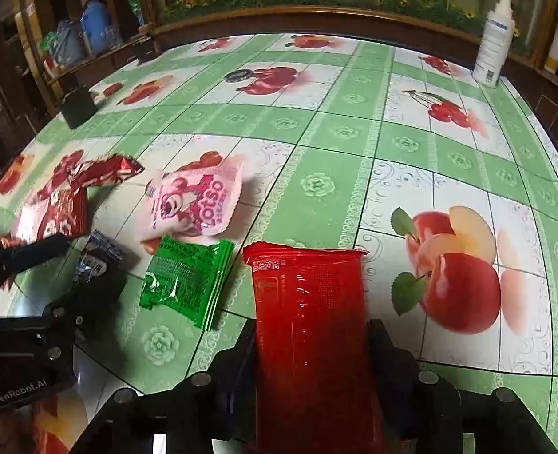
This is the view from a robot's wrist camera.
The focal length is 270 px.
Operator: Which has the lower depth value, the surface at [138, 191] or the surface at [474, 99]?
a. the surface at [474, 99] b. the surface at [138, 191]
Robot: b.
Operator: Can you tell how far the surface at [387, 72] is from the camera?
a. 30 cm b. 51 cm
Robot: a.
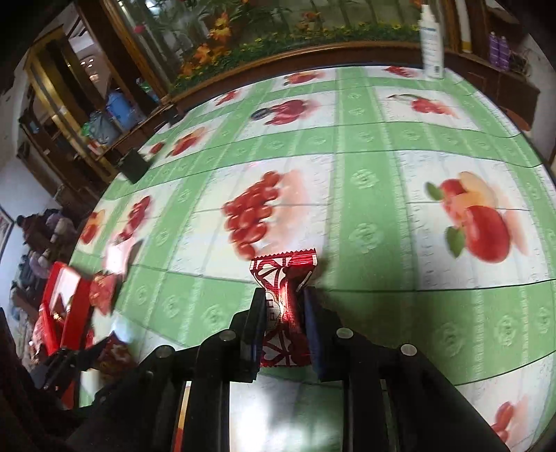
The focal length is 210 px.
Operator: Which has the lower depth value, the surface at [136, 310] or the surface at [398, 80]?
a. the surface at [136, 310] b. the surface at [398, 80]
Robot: a.
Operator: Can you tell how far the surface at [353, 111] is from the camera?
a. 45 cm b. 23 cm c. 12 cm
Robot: b.
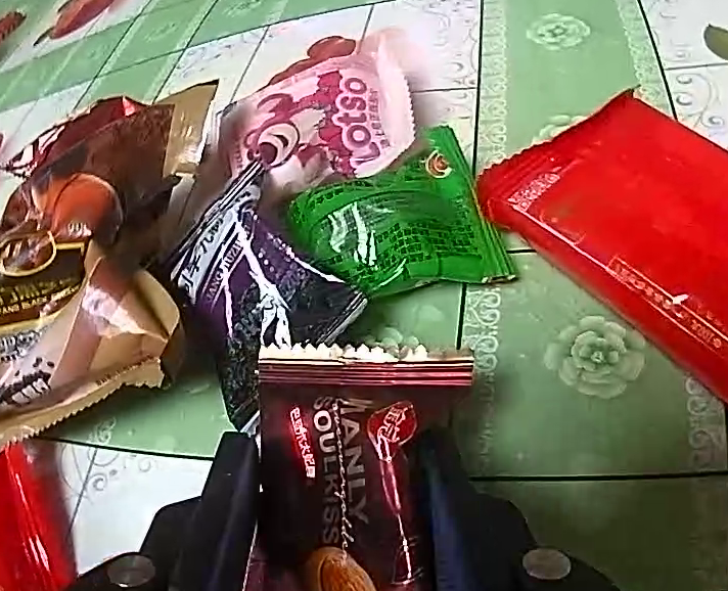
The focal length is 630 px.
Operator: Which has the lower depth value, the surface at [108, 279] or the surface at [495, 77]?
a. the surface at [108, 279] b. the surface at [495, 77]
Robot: a.
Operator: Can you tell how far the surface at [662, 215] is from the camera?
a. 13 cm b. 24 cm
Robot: a.
